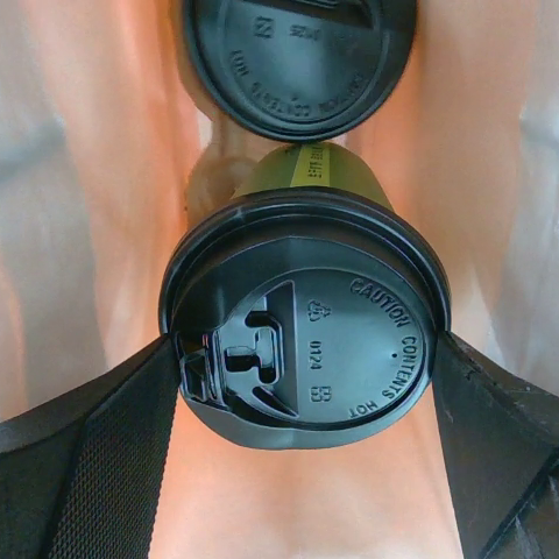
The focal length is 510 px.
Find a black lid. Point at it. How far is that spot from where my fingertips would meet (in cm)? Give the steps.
Where the fingertips would meet: at (307, 345), depth ≈ 14.9 cm
Black lid: at (308, 305), depth ≈ 13.7 cm
Forward = object depth − fingertip depth = 13.7 − 14.9 = -1.2 cm
Right of the fingertips ≈ 0.0 cm
Down from the fingertips ≈ -1.2 cm
Distance = √(forward² + right² + down²) = √((-1.2)² + 0.0² + (-1.2)²) = 1.7 cm
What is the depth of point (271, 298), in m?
0.136
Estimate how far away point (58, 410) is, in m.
0.089
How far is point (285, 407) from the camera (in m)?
0.151
